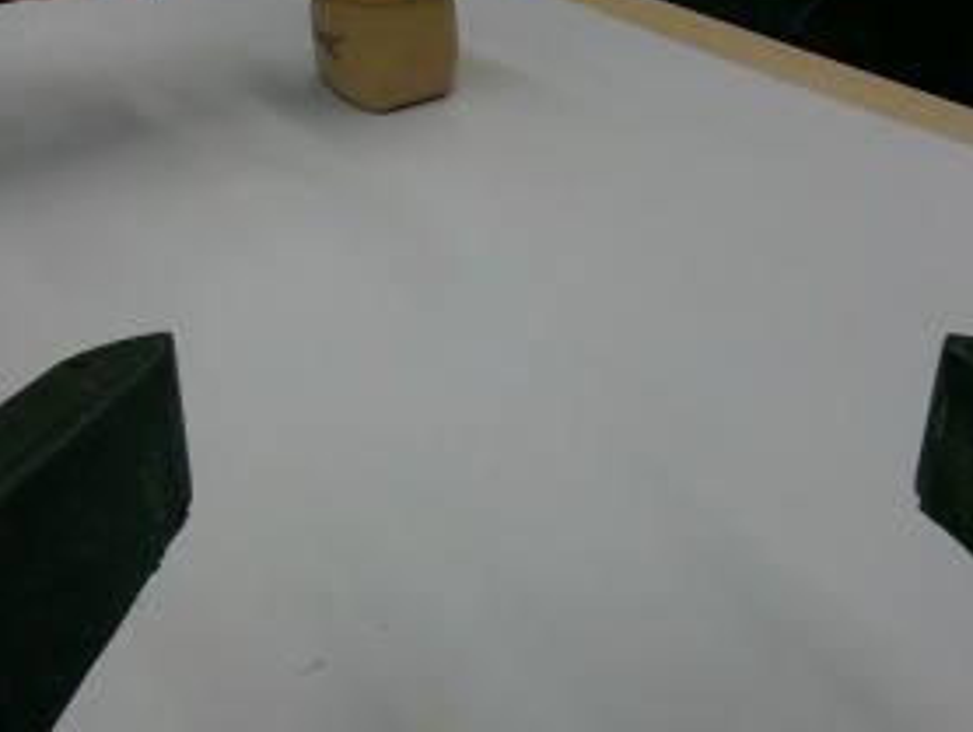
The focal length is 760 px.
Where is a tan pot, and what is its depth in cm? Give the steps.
Position in the image: (386, 43)
Edges: (312, 18), (452, 11)
Apparent size = sqrt((452 - 312)**2 + (18 - 11)**2) = 140 px
Real size ~ 7.0 cm
Distance = focal length * real size / apparent size = 760 * 7.0 / 140 = 38.0 cm
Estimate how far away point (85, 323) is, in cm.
27.1
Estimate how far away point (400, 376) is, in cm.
25.3
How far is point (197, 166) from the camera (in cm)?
35.7
